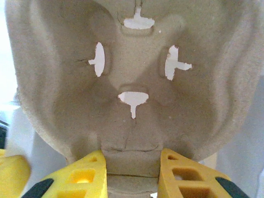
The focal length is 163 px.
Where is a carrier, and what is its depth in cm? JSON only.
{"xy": [132, 66], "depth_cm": 11.9}
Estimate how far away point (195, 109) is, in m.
0.095
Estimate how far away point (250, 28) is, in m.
0.064
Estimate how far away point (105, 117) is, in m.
0.105
